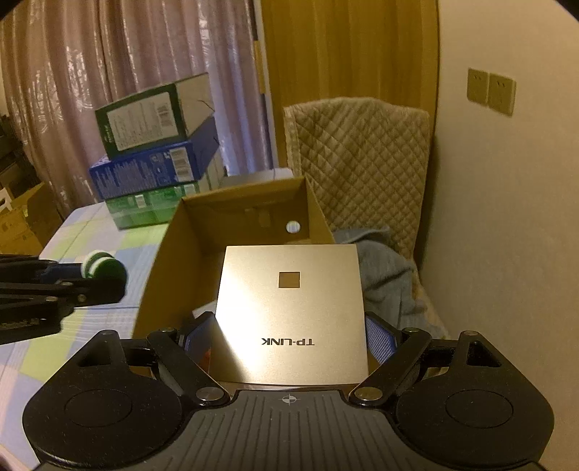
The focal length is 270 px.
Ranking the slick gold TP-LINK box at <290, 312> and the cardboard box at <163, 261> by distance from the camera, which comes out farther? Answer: The cardboard box sits farther back.
